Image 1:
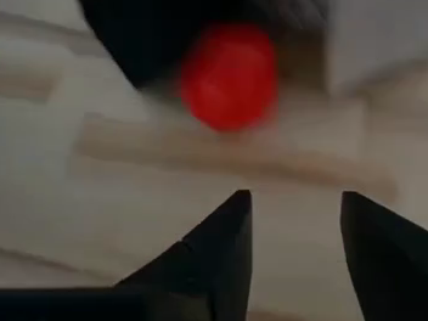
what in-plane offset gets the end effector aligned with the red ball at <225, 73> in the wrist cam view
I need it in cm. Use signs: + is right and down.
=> (-3.0, -2.0)
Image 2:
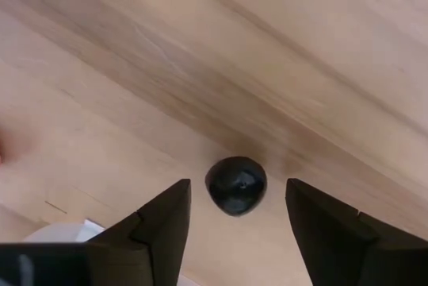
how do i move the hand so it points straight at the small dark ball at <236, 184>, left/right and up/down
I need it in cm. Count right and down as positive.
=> (-0.3, -0.2)
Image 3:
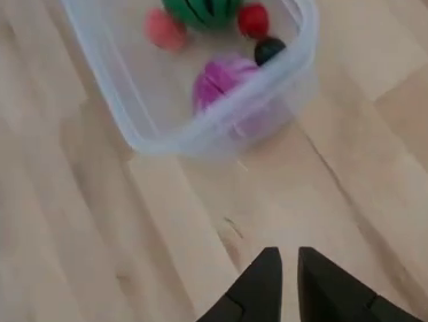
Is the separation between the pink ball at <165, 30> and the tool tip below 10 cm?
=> no
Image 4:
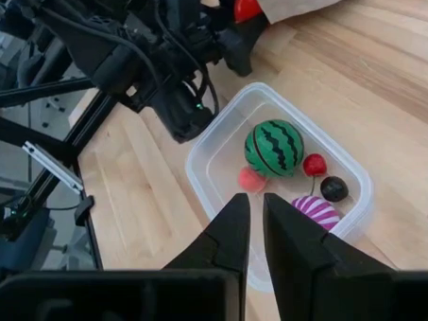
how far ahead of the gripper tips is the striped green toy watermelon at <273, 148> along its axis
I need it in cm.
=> 18.2
